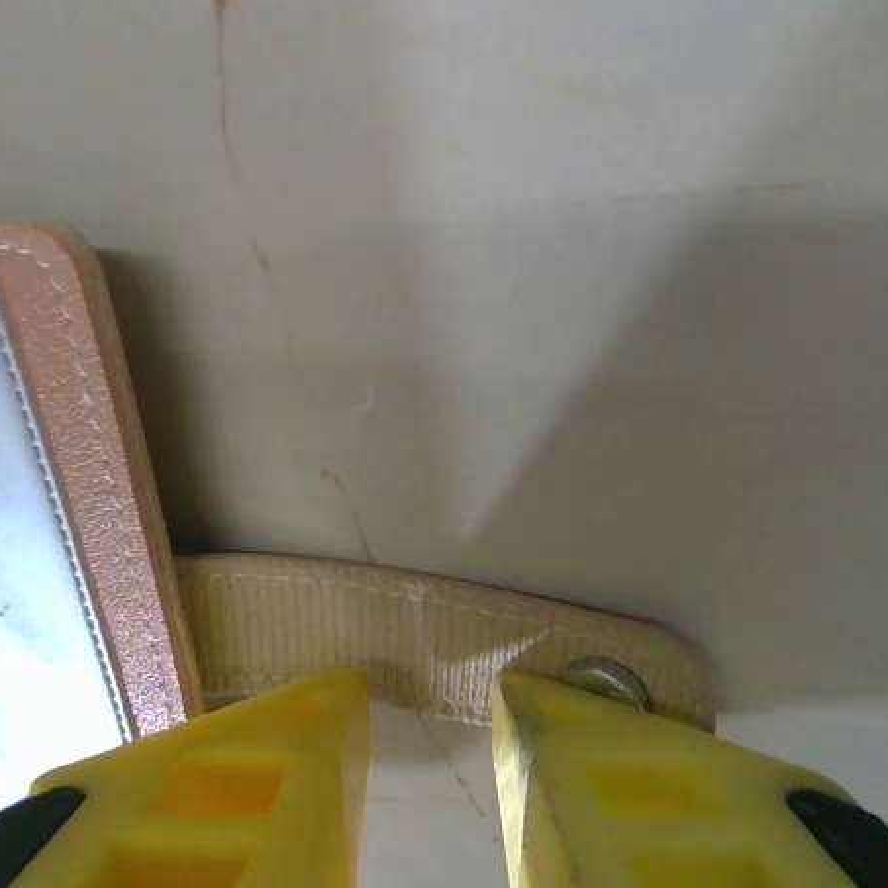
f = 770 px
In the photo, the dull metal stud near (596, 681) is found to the right of the gripper.
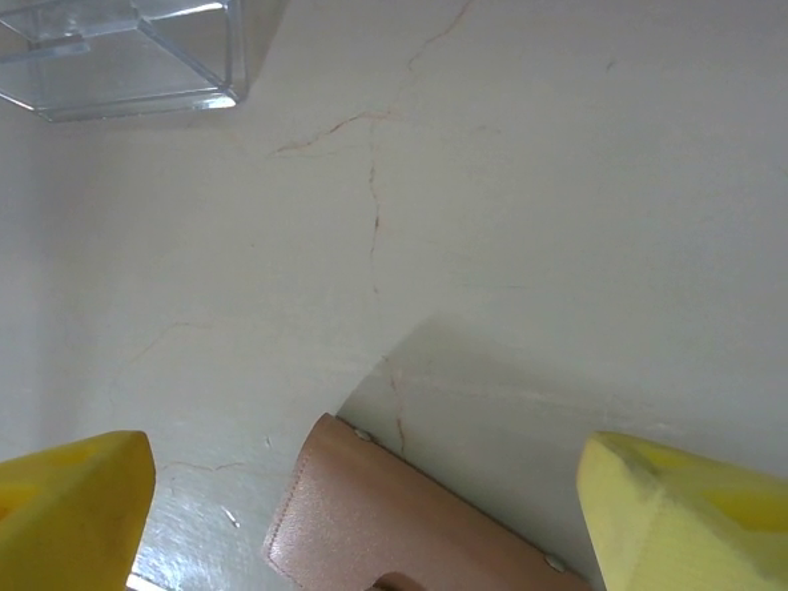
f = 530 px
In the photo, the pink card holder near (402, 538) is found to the right of the gripper.
